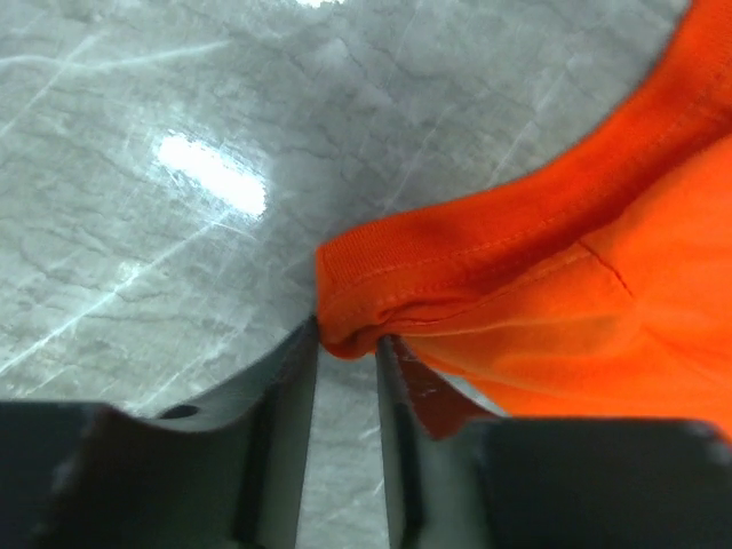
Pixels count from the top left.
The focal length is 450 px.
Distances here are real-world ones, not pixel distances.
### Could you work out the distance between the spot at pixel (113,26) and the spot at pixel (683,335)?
~19.4cm

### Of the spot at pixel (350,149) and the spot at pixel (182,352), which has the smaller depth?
Going with the spot at pixel (350,149).

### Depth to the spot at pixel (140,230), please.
Close to 13.4cm.

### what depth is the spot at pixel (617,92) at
Close to 12.4cm.

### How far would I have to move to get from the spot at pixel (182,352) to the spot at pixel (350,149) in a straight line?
That's roughly 9.0cm.

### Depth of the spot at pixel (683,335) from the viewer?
Estimated at 15.0cm.

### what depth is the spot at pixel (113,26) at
Somewhere near 11.1cm.

